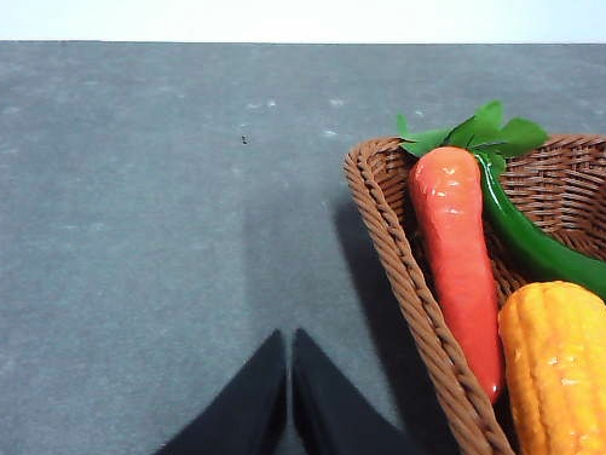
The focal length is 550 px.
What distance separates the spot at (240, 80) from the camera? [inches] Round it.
24 in
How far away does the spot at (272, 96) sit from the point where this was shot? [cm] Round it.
56 cm
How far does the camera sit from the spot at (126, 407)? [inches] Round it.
10 in
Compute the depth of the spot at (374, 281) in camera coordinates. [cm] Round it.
33 cm
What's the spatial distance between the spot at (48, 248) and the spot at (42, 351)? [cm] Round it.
9 cm
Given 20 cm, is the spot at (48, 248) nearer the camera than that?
No
